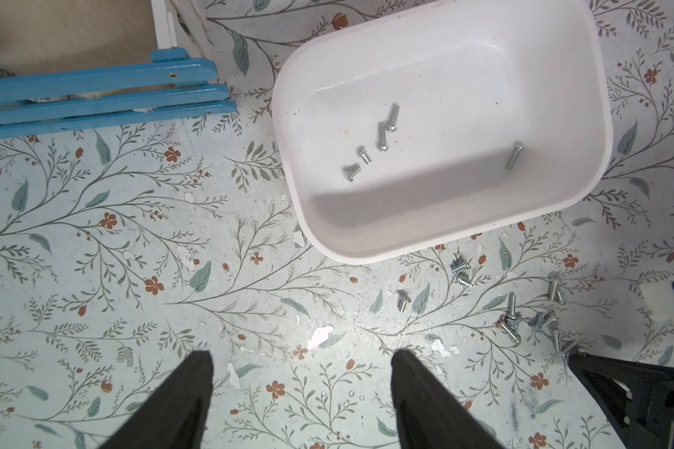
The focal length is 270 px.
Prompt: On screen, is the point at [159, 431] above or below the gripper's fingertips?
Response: In the shot, the point at [159, 431] is below the gripper's fingertips.

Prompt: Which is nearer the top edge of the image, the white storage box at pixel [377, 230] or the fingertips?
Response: The white storage box at pixel [377, 230] is closer to the top edge than the fingertips.

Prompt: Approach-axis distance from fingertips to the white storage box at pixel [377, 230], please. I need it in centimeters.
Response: It's 16.9 cm.

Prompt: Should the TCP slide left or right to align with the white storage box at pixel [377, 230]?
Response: Pretty sure it's right.

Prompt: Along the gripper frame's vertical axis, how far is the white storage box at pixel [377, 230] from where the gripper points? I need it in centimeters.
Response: You'd move 4.9 cm down.

